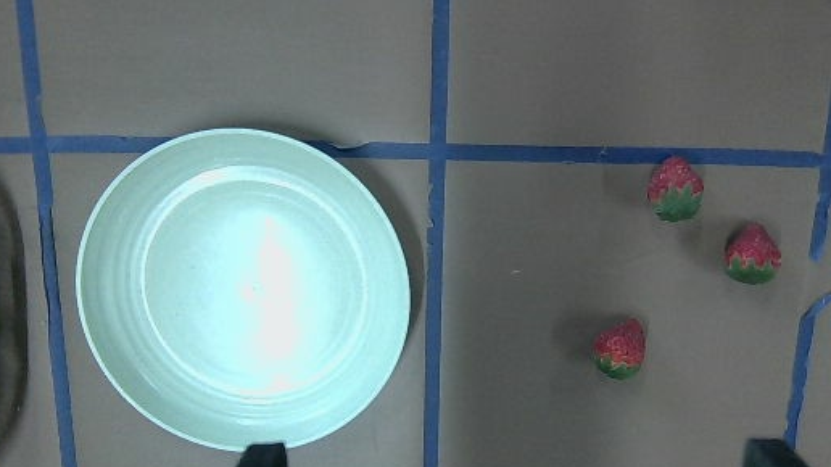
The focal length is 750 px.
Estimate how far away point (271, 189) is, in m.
0.44
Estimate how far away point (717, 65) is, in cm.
43.9
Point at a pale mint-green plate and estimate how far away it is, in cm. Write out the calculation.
Pixel: (243, 289)
Edges: (78, 289), (408, 289)
Span in pixels = 408 - 78 = 330 px
True span ~ 19.4 cm
Depth = focal length * true span / span in pixels = 750 * 19.4 / 330 = 44.1 cm
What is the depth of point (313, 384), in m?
0.47
